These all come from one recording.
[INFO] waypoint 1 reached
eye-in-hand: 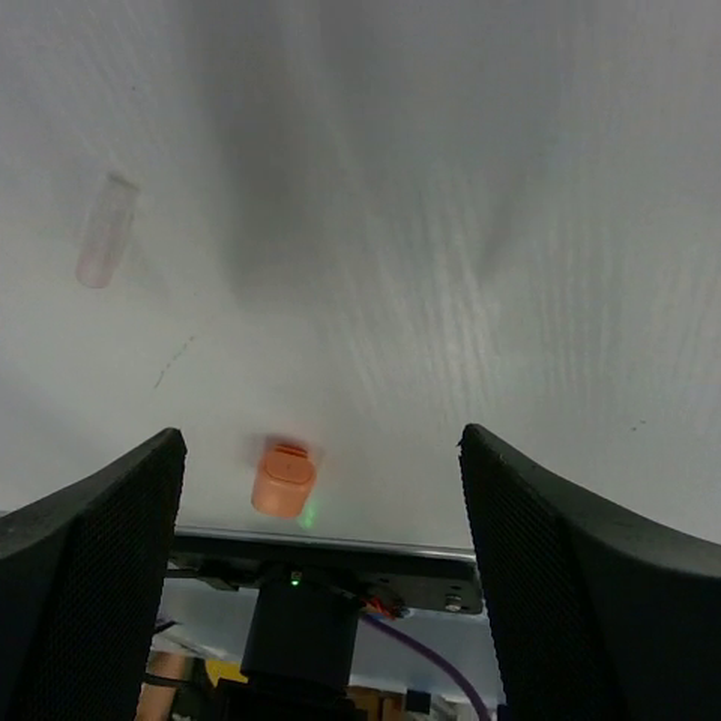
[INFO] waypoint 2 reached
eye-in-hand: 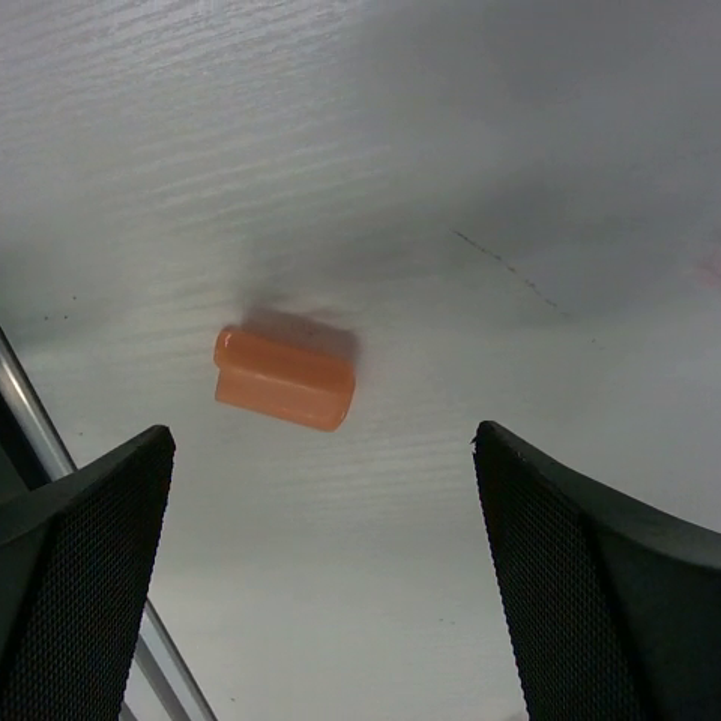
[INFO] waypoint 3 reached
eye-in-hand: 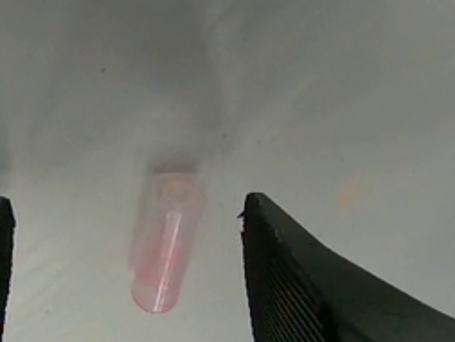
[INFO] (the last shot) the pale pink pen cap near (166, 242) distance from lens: 0.18 meters
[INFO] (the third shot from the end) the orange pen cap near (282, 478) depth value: 0.23 meters
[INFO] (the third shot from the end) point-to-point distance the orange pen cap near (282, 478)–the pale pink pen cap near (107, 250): 0.11 meters
